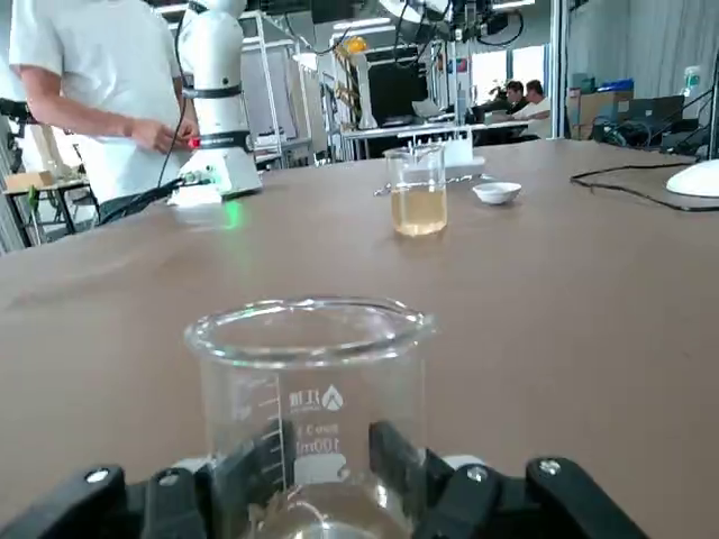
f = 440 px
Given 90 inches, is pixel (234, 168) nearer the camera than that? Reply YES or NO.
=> YES
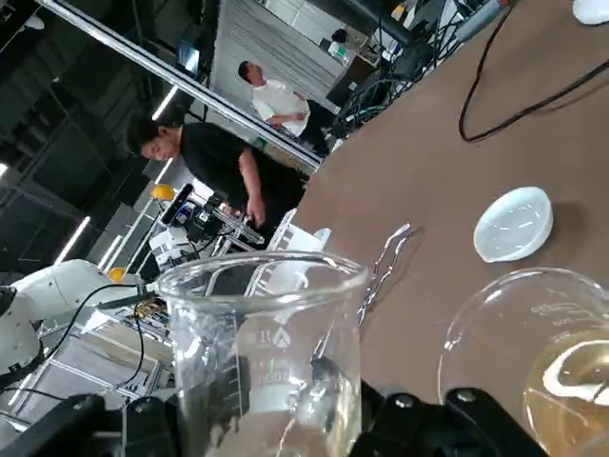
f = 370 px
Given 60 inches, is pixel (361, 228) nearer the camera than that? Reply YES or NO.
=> YES
